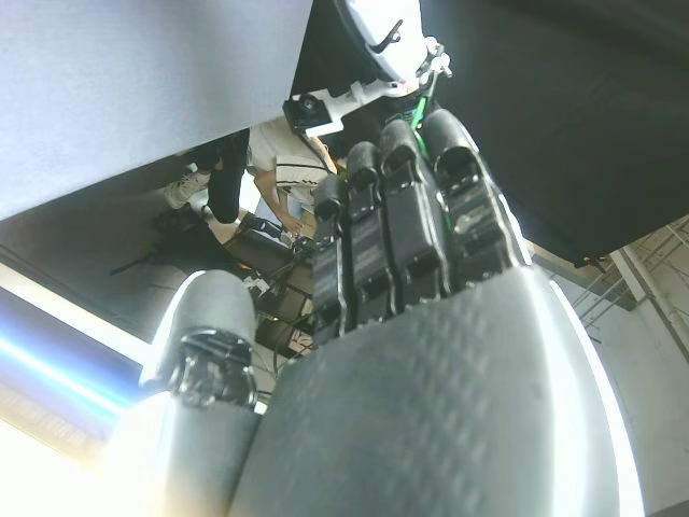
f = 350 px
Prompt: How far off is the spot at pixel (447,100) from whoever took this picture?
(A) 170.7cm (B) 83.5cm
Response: B

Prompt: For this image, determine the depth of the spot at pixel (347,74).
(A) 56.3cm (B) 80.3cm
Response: B

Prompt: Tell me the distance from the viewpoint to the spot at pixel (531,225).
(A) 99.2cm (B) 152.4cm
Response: A

